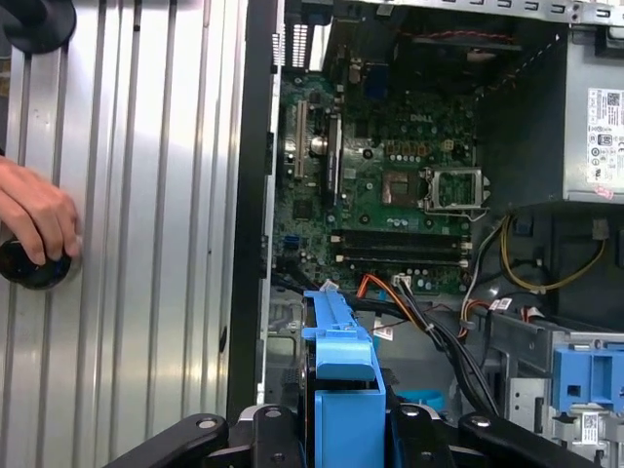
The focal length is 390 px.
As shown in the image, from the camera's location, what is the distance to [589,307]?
15.63 inches

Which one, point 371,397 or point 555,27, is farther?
point 555,27

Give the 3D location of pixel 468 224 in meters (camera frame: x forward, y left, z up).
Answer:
(0.447, -0.184, 0.016)

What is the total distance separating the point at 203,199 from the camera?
1.475 ft

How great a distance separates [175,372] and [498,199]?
0.405 metres

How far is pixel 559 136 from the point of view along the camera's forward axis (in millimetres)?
316

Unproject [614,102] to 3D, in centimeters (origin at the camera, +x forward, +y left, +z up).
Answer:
(31.3, -24.9, 11.1)

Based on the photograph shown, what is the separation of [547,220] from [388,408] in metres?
0.440

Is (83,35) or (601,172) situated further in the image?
(83,35)

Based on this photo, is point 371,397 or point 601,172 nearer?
point 371,397

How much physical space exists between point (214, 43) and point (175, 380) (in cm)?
39.7

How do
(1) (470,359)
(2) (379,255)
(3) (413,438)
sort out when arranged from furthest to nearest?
(2) (379,255) > (1) (470,359) > (3) (413,438)

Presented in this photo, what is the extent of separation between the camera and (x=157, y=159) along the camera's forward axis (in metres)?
0.448

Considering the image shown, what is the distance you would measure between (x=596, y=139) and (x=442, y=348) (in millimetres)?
228

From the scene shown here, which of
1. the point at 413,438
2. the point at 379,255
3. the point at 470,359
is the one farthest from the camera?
the point at 379,255

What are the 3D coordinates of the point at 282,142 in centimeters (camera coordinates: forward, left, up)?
(43.3, 3.1, 10.7)

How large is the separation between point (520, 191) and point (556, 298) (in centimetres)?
15.8

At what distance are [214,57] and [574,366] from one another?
1.554 feet

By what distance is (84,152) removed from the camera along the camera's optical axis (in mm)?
443

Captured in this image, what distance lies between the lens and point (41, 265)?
387mm

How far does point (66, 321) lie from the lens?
0.437 metres

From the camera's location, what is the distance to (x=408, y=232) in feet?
1.453

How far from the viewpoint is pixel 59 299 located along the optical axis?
0.437 meters
